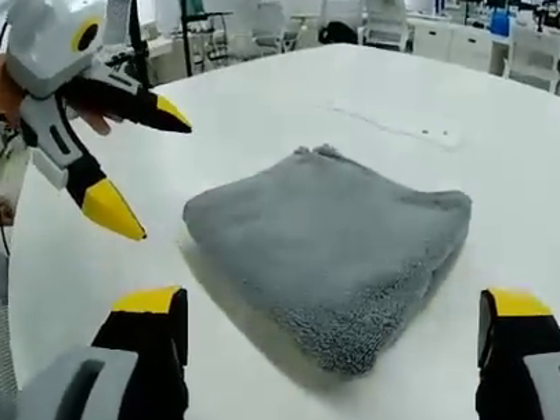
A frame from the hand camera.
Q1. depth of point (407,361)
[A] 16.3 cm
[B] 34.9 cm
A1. A

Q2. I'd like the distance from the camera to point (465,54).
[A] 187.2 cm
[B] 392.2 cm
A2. A

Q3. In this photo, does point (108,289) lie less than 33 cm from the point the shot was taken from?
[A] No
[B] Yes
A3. B

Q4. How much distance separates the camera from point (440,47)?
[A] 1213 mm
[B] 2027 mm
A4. B

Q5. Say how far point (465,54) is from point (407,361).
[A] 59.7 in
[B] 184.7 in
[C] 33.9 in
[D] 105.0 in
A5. D

